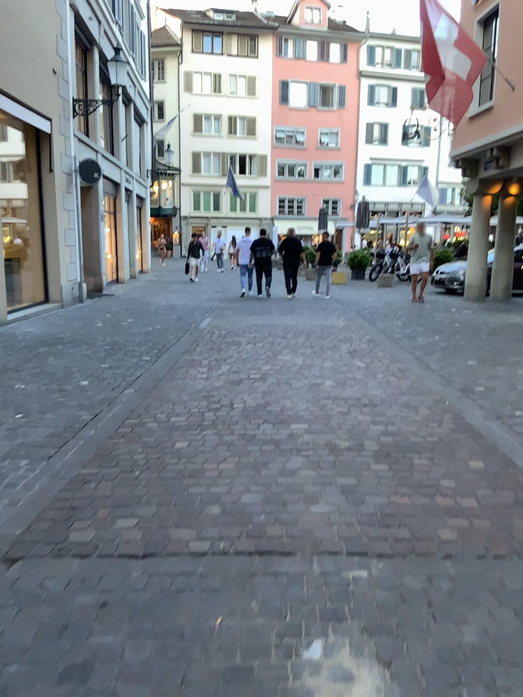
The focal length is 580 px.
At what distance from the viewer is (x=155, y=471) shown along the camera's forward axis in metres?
3.30

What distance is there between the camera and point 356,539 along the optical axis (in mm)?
2504

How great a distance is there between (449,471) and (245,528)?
1340 millimetres

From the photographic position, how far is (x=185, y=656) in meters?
1.77

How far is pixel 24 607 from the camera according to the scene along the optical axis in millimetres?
2037

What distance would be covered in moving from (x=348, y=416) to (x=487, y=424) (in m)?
1.00

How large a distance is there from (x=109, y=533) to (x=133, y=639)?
30.5 inches

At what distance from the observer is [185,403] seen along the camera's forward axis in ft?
15.4

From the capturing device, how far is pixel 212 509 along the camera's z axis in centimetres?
280

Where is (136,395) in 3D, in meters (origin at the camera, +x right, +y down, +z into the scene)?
(-1.07, 0.47, 4.99)

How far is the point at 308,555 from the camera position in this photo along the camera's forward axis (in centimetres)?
237

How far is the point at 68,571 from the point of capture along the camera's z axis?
2.26 m

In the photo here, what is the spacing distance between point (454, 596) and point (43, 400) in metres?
3.63

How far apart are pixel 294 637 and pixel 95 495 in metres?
1.49

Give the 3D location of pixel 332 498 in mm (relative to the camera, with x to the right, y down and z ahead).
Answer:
(362, 793, 2904)

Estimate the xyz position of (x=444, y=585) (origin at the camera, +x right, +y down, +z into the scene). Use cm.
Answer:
(69, 91, 216)

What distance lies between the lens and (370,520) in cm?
268
